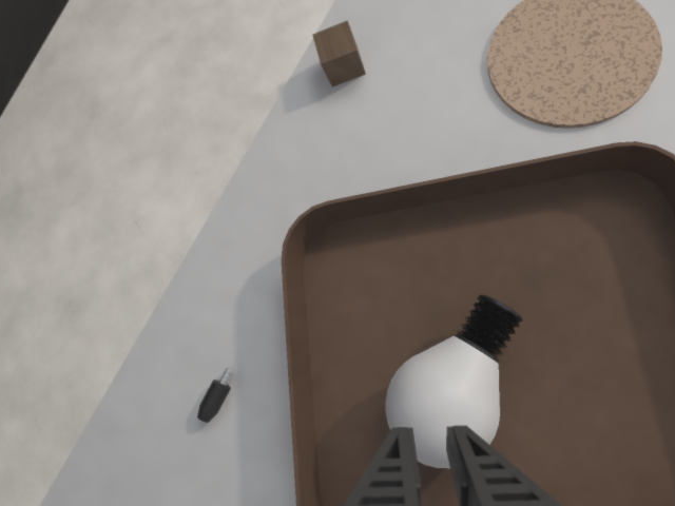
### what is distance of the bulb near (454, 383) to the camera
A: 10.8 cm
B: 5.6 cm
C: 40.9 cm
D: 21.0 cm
D

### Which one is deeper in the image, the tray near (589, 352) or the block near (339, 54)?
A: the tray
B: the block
B

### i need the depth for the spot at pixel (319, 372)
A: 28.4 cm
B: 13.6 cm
A

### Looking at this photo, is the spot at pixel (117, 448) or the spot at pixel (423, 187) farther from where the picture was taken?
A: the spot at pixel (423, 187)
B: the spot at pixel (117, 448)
B

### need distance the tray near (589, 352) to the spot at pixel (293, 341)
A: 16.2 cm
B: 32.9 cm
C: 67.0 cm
A

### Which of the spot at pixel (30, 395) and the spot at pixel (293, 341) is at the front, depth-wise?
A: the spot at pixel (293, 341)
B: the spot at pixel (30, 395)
A

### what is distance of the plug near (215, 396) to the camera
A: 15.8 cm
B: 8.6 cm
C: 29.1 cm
C

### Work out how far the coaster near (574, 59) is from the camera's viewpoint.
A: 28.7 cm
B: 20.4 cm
A

